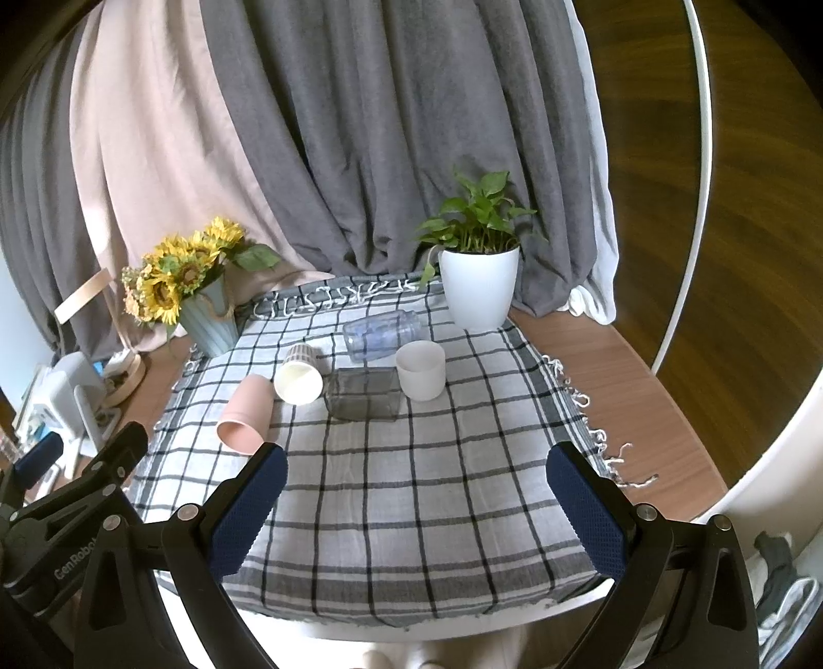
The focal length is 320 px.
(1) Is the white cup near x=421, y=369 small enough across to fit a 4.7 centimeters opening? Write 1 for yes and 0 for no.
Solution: 0
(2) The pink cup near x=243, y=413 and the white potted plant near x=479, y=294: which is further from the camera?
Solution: The white potted plant.
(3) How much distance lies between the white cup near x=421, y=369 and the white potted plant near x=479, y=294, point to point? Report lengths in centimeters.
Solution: 18.5 centimeters.
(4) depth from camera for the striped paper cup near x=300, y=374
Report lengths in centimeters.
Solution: 45.1 centimeters.
